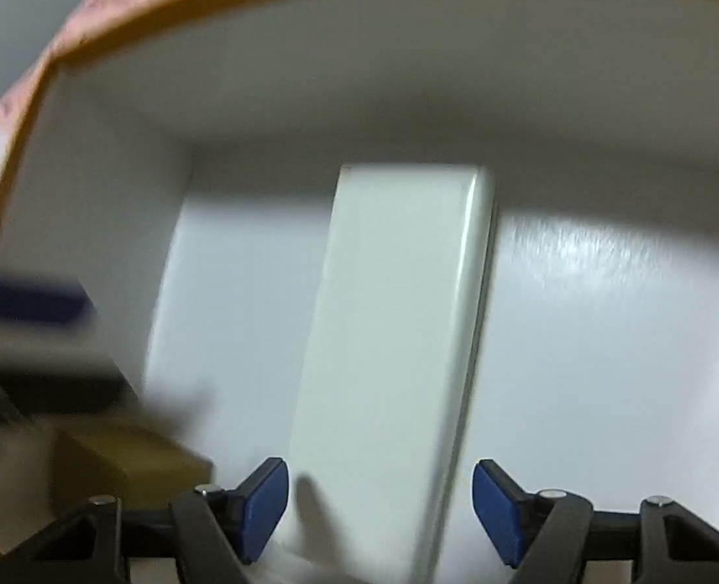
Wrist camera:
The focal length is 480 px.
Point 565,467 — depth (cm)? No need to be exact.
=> Depth: 16 cm.
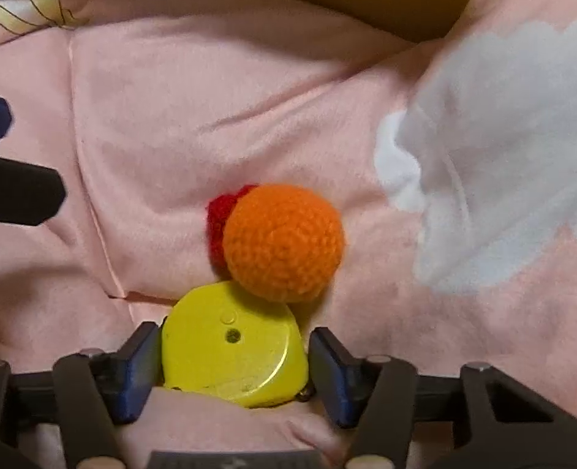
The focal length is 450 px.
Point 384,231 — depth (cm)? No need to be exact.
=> Depth: 18 cm.
